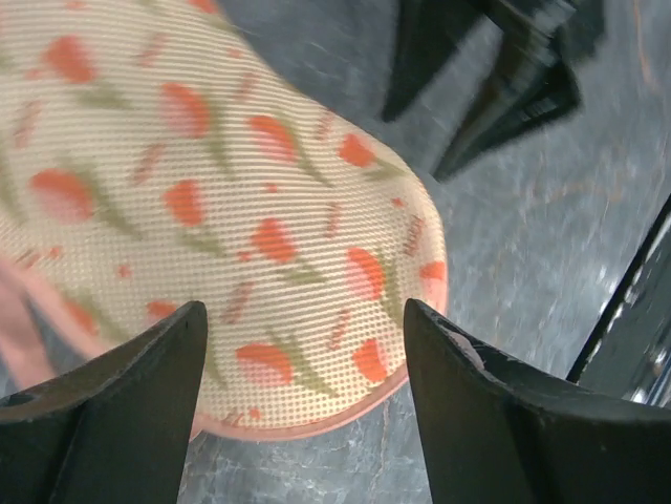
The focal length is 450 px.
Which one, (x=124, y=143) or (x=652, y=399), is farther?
(x=652, y=399)

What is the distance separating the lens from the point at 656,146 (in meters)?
0.37

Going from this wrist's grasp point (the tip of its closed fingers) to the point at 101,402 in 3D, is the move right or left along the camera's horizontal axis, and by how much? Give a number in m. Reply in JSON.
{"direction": "left", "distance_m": 0.027}

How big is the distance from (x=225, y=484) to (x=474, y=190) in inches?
9.70

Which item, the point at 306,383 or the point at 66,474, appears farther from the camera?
the point at 306,383

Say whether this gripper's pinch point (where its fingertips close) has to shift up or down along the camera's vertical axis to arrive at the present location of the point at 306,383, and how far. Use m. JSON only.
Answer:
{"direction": "down", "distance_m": 0.046}

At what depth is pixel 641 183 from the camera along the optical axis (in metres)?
0.36

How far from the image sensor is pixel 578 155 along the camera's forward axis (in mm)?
349

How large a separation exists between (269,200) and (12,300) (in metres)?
0.15

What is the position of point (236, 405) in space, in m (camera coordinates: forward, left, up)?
(0.215, 0.048, -0.074)

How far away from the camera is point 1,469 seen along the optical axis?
0.05 m

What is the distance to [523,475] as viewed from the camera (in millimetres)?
67

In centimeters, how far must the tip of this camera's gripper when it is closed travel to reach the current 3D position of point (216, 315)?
7.7

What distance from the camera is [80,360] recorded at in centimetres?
24.0

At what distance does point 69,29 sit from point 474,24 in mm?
207

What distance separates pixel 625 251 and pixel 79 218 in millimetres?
371

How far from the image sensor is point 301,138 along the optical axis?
0.24 metres

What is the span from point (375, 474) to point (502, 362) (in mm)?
224

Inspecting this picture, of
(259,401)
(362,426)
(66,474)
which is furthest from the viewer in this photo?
(362,426)

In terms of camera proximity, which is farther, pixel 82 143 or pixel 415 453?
pixel 415 453

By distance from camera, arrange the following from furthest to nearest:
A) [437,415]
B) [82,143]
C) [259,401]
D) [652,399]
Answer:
[652,399] > [259,401] > [82,143] > [437,415]

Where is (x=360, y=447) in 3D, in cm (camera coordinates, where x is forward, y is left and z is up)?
(28.4, -1.5, -12.2)

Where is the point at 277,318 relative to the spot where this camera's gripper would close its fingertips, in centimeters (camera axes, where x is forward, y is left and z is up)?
(6.9, 1.8, -1.3)

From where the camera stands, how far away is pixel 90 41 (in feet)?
0.65

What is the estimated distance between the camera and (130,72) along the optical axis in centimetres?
20.3

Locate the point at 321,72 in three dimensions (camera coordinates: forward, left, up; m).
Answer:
(0.293, 0.010, 0.116)
